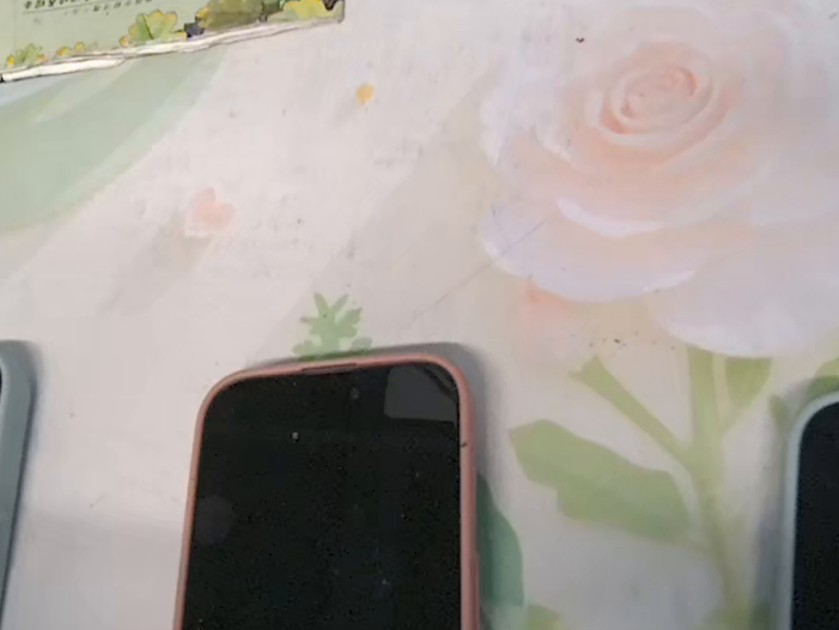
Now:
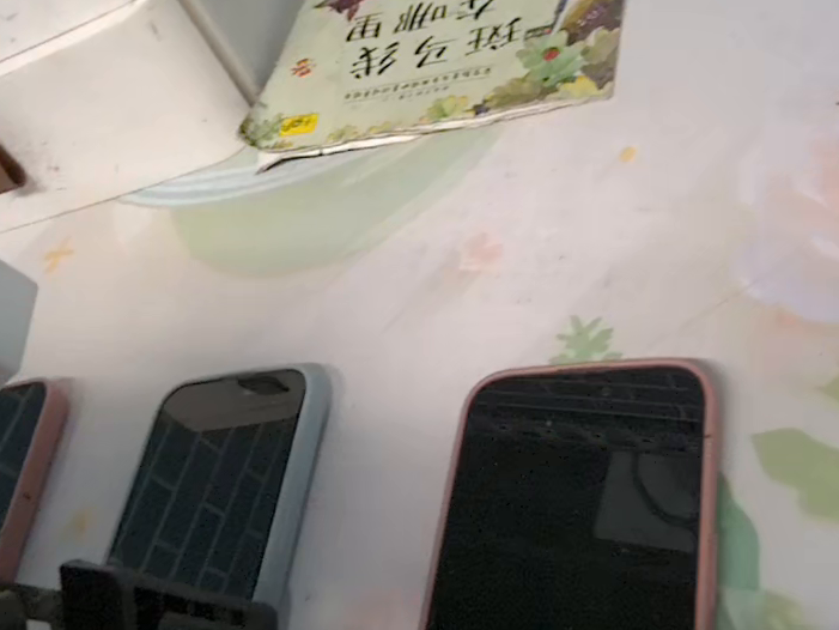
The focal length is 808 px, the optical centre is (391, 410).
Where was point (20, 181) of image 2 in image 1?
out of view
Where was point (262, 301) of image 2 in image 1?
out of view
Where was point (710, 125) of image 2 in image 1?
[450, 59]
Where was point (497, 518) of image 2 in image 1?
[246, 549]
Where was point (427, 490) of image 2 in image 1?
[168, 513]
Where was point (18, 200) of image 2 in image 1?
out of view
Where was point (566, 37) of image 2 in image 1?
out of view
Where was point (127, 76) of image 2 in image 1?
out of view
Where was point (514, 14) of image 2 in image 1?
out of view
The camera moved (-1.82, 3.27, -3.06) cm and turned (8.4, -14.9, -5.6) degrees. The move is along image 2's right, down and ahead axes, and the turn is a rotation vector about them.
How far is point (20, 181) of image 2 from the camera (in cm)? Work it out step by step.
Same point in image 1: out of view, so can't triangulate
Estimated depth ≈ 42.6 cm
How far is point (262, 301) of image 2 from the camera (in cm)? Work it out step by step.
Same point in image 1: out of view, so can't triangulate
Estimated depth ≈ 33.8 cm
